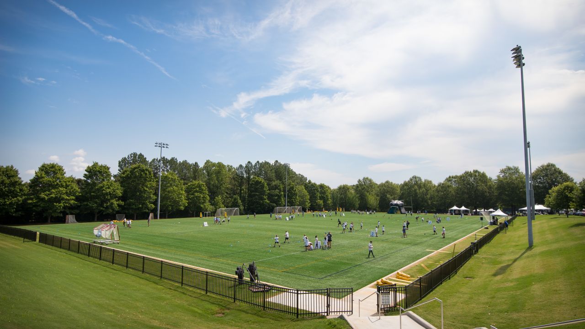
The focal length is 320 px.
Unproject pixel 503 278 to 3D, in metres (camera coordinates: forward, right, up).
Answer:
(18.27, 11.91, -6.46)

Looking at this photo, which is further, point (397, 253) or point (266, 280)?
point (397, 253)

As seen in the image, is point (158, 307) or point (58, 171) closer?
point (158, 307)

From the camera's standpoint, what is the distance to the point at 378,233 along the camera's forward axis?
45.4m

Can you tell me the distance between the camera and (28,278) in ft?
52.1

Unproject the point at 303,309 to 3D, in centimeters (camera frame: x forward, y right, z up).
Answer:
(1413, 47, -634)

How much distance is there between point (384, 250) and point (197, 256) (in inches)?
681

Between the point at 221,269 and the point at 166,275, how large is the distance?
12.9ft

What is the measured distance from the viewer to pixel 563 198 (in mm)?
54844

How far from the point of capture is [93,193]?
64.9 meters

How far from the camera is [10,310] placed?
1099 centimetres

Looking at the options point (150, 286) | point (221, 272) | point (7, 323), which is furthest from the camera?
point (221, 272)

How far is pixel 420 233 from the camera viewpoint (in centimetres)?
4531

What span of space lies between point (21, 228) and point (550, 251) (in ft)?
209

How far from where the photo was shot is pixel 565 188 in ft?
181

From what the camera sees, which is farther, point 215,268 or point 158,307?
point 215,268

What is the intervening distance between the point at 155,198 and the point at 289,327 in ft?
238

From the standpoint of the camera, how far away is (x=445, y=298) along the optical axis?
1559 centimetres

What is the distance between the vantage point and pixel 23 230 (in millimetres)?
32281

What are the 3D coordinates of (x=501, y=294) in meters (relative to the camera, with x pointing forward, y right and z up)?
(15.09, 9.73, -6.08)

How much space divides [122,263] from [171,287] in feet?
21.7

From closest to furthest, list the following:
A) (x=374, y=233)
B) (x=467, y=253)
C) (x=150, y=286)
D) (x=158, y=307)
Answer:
(x=158, y=307) → (x=150, y=286) → (x=467, y=253) → (x=374, y=233)

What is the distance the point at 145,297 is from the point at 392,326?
11354mm
